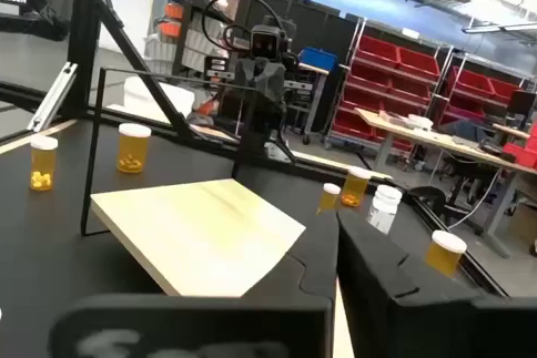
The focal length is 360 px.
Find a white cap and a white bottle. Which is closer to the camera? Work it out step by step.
White cap: at (444, 237), depth ≈ 49.2 cm
White bottle: at (387, 197), depth ≈ 55.2 cm
Depths: 49.2 < 55.2
Closer: white cap
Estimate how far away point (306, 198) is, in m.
0.66
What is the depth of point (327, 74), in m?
4.73
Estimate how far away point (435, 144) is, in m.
2.71
